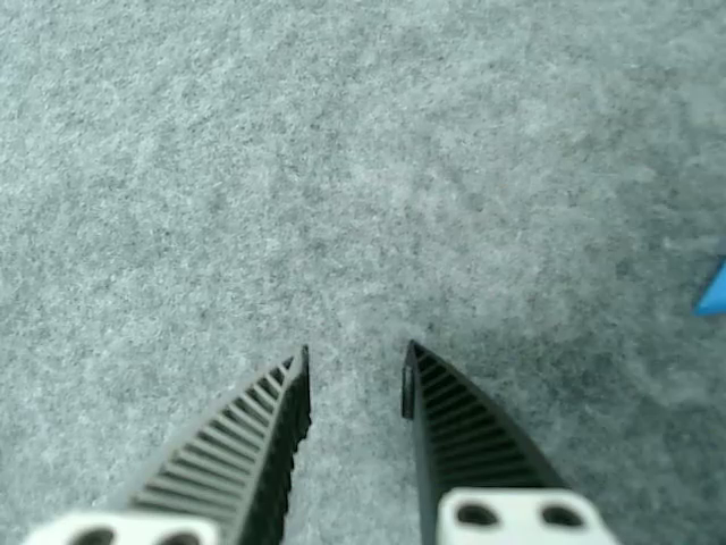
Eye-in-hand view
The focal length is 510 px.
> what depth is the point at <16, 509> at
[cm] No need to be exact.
About 17cm
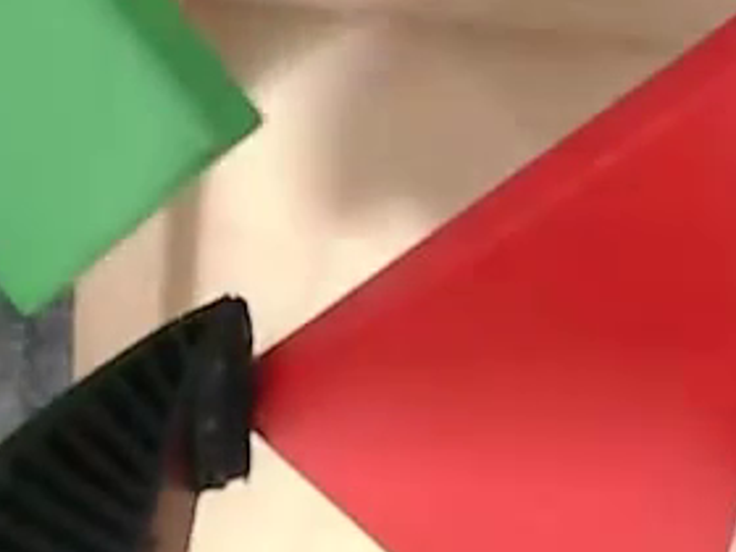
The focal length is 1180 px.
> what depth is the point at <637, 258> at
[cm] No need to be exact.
About 10cm
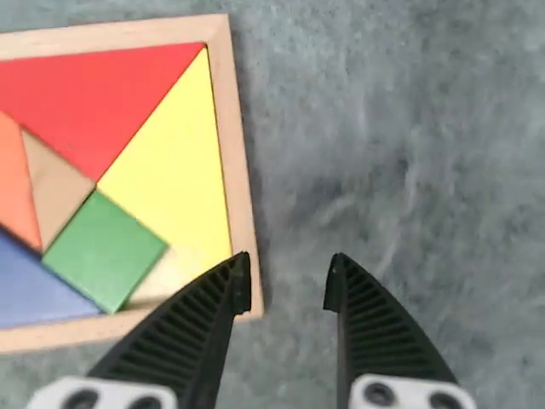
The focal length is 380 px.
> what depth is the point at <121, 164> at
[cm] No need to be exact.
About 15cm
